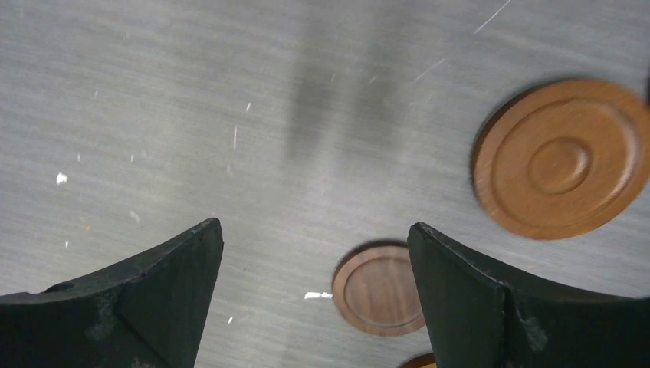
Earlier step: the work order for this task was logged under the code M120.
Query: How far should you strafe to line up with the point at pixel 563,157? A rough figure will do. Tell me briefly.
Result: Something like 16 cm right.
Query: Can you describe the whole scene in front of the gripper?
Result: The camera looks down at a worn grey surface covered in pale specks and scratches. Round brown discs lie on the right side and near the bottom, with one only just in view at the bottom edge. The two black gripper fingers come in from the lower corners and hold nothing visible.
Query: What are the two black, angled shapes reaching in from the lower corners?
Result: The gripper's fingers
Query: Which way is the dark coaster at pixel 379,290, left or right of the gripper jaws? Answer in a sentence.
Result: For the dark coaster at pixel 379,290, it's right.
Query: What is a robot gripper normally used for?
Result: It is used to grasp, hold and move objects.
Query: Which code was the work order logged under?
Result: The work order was logged under the code M120.
